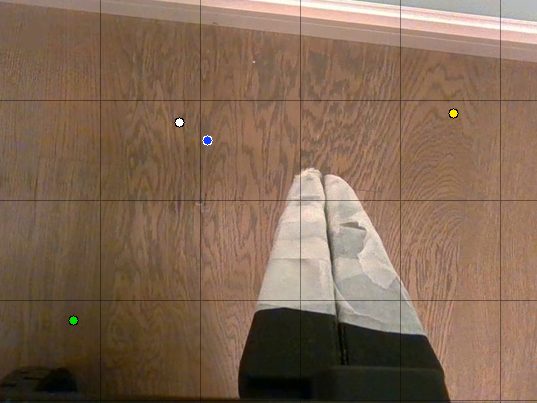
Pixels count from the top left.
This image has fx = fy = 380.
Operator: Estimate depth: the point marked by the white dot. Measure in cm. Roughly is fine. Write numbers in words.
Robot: Fifty-eight centimetres.
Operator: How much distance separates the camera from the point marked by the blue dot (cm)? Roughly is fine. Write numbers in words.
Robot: Fifty-eight centimetres.
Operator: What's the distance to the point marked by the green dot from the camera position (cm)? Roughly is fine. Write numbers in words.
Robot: Fifty-nine centimetres.
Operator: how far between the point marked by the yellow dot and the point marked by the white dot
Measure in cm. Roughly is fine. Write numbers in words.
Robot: Forty-two centimetres.
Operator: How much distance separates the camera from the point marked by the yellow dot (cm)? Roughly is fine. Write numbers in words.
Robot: Fifty-seven centimetres.
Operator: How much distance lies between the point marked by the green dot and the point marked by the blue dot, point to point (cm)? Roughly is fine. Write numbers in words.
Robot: Thirty-five centimetres.
